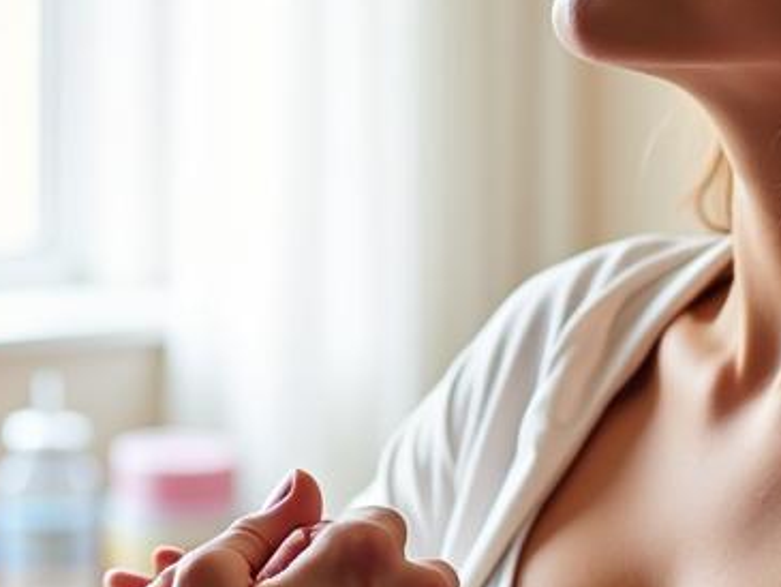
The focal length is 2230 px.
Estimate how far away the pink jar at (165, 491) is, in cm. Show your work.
Edges: (149, 429), (149, 571)
True size ≈ 18.4 cm
Size in the image = 571 − 429 = 142 px
Depth = focal length × true size / size in the image = 2230 × 18.4 / 142 = 289.0 cm
